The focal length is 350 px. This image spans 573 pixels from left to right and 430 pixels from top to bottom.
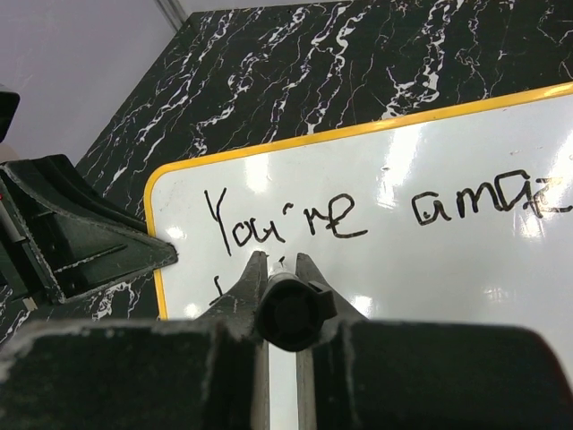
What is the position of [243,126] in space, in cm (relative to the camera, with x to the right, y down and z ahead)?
(-6.8, -13.2, 50.4)

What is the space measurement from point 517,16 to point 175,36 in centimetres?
59.9

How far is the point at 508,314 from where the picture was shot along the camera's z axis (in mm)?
183

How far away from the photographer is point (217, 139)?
50.9 cm

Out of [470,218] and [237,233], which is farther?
[237,233]

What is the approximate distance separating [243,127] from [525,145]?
0.39 meters

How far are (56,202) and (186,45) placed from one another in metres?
0.55

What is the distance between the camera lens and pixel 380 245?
0.20 m

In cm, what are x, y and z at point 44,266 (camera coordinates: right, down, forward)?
(-16.3, 3.2, 23.0)

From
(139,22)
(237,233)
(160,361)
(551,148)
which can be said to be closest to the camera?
(160,361)

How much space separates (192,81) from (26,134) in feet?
0.89

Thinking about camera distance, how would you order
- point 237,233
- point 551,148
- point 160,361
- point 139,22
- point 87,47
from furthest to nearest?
point 139,22, point 87,47, point 237,233, point 551,148, point 160,361

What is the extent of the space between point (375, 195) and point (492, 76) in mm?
318

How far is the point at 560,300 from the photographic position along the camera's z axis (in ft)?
0.58

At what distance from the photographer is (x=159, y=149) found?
0.54 meters

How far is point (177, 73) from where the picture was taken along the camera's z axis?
633 millimetres

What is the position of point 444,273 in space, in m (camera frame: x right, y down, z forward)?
(0.085, 0.030, 0.193)

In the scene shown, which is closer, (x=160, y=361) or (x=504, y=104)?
(x=160, y=361)

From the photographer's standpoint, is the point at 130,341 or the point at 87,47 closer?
the point at 130,341

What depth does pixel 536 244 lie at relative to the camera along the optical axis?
17.8 cm

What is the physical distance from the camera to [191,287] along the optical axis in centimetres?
24.9

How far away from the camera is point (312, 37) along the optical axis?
0.56m

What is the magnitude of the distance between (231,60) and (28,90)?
1.046 ft
